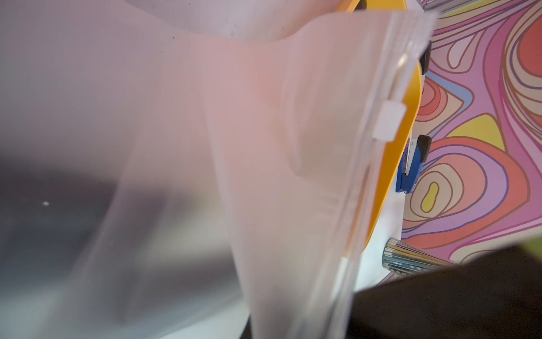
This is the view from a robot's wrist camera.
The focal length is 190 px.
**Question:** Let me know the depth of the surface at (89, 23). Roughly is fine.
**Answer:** 5 in.

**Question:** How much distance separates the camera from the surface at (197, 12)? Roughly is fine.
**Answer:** 7 in.

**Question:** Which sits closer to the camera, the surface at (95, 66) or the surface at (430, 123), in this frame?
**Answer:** The surface at (95, 66).

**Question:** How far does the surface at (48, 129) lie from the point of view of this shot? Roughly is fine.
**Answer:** 5 in.

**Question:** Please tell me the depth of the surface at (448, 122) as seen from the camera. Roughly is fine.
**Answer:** 22 in.

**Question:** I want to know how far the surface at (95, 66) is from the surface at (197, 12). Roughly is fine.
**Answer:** 4 in.

